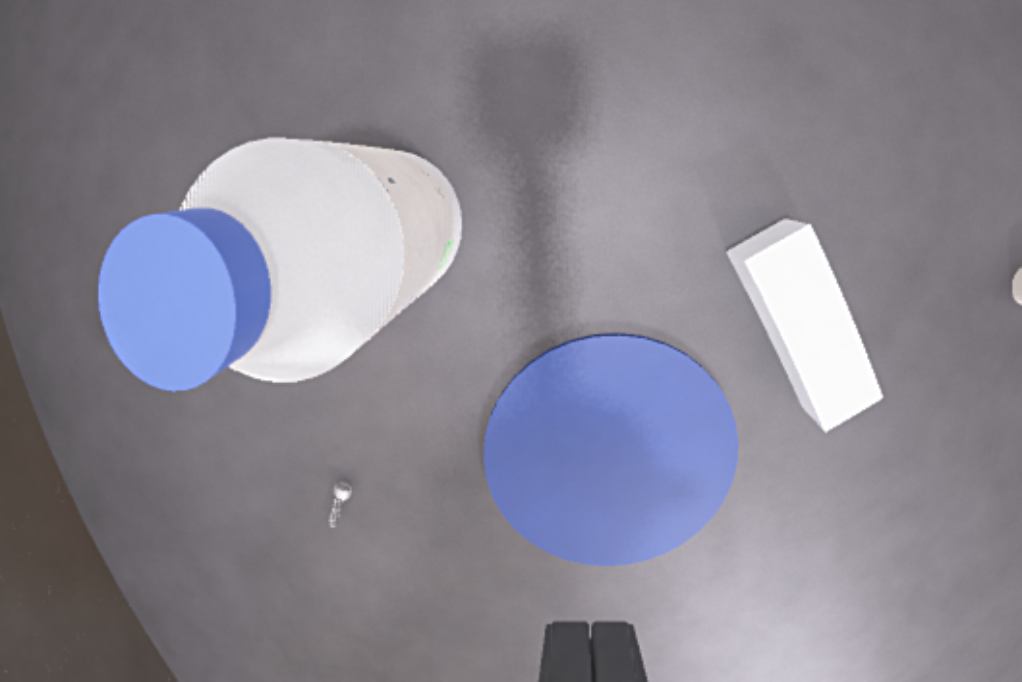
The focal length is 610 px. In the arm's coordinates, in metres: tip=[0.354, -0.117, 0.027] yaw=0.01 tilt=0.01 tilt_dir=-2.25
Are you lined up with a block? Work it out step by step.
Block: pixel (806, 321)
Where the gripper would land: (581, 472)
Gap right in the picture ≈ 0.076 m
Gap up in the picture ≈ 0.071 m
Picture right, in the arm's axes = (cos(yaw), sin(yaw)) = (cos(0.01), sin(0.01)) = (1.000, 0.010)
Picture up, in the arm's axes = (-sin(yaw), cos(yaw)) = (-0.010, 1.000)
Move = gap right × picture right + gap up × picture up = 0.076 × (1.000, 0.010) + 0.071 × (-0.010, 1.000) = (0.075, 0.072) m
Target = tip + move = (0.354, -0.117) + (0.075, 0.072) = (0.429, -0.045) m
Length of the move = √(0.075² + 0.072²) = 0.104 m
Lined up (within 0.02 m)? 0.104 ≥ 0.02, so no
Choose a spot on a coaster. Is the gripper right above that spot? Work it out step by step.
Coaster: pixel (611, 449)
Where the gripper would land: (581, 472)
Gap right in the picture ≈ 0.011 m
Gap up in the picture ≈ 0.011 m
Picture right, in the arm's axes = (cos(yaw), sin(yaw)) = (cos(0.01), sin(0.01)) = (1.000, 0.010)
Picture up, in the arm's axes = (-sin(yaw), cos(yaw)) = (-0.010, 1.000)
Move = gap right × picture right + gap up × picture up = 0.011 × (1.000, 0.010) + 0.011 × (-0.010, 1.000) = (0.011, 0.011) m
Target = tip + move = (0.354, -0.117) + (0.011, 0.011) = (0.365, -0.106) m
Length of the move = √(0.011² + 0.011²) = 0.016 m
Lined up (within 0.02 m)? 0.016 < 0.02, so yes
